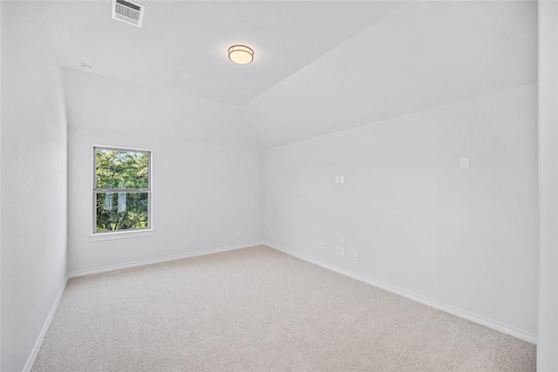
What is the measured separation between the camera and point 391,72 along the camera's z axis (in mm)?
2877

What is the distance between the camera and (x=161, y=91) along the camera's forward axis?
4008mm

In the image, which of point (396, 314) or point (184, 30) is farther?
point (396, 314)

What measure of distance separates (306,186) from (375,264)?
6.05 feet

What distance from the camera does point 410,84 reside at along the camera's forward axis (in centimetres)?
292

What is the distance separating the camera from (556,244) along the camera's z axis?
1326 mm

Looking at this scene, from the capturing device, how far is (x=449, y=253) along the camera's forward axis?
293 cm

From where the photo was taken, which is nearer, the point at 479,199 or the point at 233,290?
the point at 479,199

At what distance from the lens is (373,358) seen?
2109 mm

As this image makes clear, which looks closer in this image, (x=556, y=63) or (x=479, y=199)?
(x=556, y=63)

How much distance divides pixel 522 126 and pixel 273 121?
3.40 metres

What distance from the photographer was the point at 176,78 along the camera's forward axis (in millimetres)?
3475

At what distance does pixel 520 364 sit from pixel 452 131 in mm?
2166

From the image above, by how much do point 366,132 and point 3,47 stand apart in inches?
145

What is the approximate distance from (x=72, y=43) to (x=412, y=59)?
3.39m

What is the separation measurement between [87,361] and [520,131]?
13.8ft

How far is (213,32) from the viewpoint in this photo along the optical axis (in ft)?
7.94

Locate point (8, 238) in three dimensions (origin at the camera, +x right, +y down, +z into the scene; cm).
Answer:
(-165, 32, 160)

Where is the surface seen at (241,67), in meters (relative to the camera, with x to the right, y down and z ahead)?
(-0.44, -1.42, 3.15)

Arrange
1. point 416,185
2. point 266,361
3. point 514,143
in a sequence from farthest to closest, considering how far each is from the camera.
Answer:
point 416,185 → point 514,143 → point 266,361

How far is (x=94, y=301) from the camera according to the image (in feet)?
10.3

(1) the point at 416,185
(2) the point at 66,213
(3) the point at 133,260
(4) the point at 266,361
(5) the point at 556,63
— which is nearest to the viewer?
(5) the point at 556,63

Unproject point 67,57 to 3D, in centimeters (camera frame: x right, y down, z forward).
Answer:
(-234, -142, 292)
